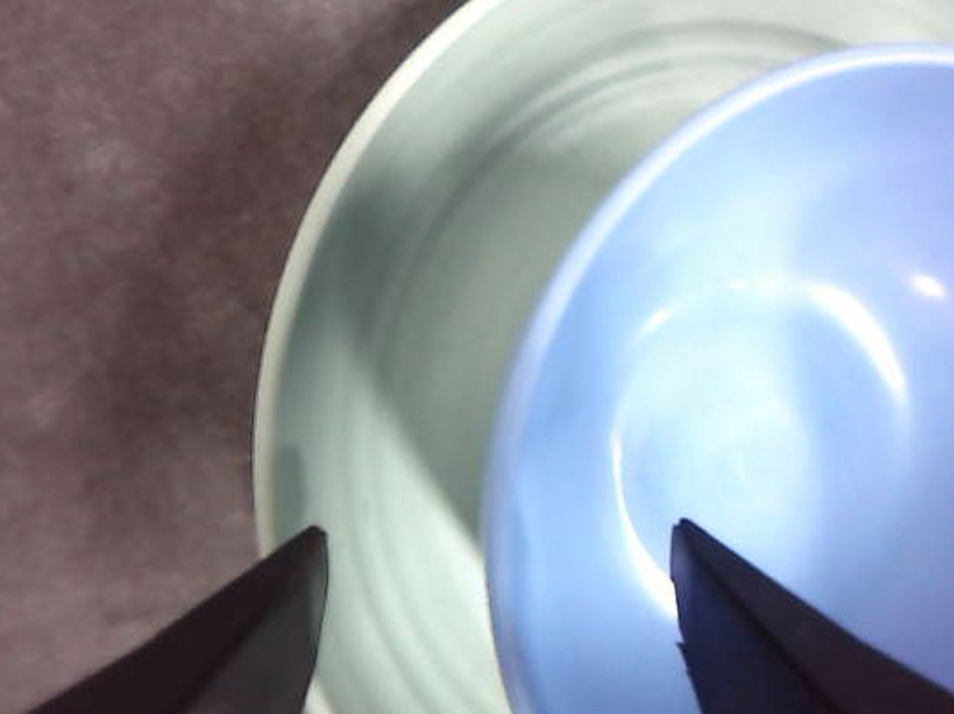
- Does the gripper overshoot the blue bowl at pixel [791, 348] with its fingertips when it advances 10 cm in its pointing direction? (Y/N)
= Y
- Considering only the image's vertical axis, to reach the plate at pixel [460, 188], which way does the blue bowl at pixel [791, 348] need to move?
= up
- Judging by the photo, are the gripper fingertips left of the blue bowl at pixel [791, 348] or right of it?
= left
